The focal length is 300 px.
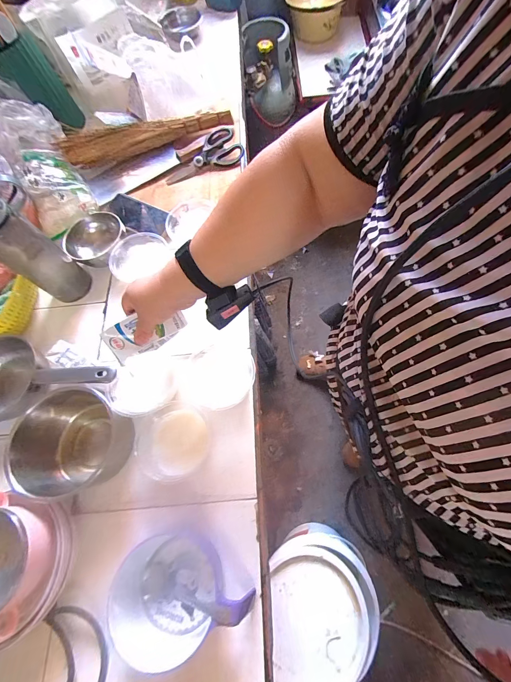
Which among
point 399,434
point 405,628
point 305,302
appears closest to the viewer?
point 399,434

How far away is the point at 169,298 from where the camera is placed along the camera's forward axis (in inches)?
15.85

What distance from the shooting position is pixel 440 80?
0.14m

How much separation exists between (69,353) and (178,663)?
46.9 cm

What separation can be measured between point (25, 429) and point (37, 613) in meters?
0.24

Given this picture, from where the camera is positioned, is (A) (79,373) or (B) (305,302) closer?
(A) (79,373)

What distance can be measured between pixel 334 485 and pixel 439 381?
1.17 metres

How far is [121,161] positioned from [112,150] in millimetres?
30

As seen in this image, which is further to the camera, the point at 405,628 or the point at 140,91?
the point at 405,628

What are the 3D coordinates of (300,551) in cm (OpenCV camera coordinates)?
(13.1, 55.7, 82.8)

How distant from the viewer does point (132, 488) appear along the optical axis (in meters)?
0.53

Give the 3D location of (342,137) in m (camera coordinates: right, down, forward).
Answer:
(0.072, -0.163, 0.230)

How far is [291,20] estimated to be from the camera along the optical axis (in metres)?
1.20

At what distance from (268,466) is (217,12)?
1753mm

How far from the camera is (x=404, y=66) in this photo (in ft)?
0.56

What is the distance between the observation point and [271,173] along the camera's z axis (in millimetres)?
291

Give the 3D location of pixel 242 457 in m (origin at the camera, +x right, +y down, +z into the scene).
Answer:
(-0.014, 0.190, 0.516)

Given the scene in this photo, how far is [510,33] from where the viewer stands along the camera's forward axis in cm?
11.7

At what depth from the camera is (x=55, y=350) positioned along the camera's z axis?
583 millimetres

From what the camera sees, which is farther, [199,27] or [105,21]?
[199,27]

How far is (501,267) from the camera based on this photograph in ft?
0.45

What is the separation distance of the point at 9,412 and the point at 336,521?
1.07 m

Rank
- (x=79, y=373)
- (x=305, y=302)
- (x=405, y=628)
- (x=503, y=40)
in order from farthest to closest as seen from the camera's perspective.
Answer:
(x=305, y=302) > (x=405, y=628) > (x=79, y=373) > (x=503, y=40)
